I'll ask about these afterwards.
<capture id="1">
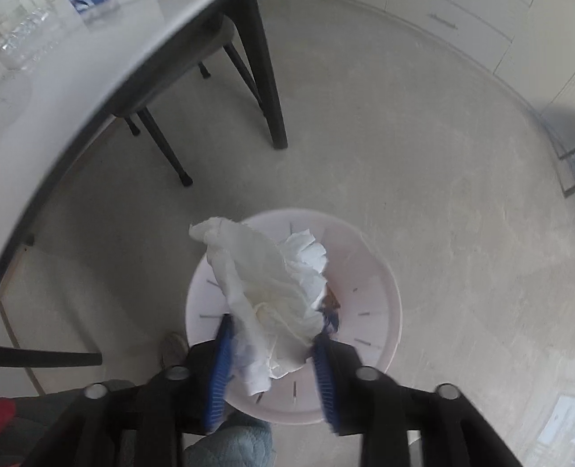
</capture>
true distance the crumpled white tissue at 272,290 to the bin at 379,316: 27.3 cm
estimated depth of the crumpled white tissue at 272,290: 11.1 cm
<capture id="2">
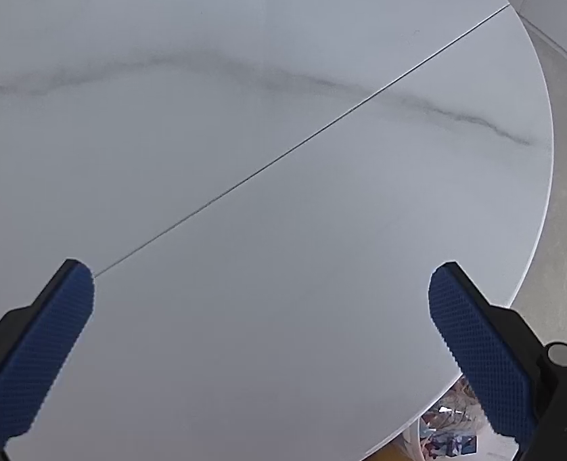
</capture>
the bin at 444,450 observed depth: 61.9 cm
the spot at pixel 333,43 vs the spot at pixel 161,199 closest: the spot at pixel 161,199
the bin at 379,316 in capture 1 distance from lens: 33.7 cm
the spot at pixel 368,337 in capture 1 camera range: 35.3 cm
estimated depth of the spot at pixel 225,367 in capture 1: 8.8 cm
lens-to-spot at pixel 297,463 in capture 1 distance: 64.6 cm
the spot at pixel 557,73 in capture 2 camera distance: 154.9 cm
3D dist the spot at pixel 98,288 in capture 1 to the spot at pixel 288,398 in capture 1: 86.9 cm
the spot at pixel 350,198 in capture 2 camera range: 36.1 cm
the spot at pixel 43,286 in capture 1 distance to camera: 83.3 cm
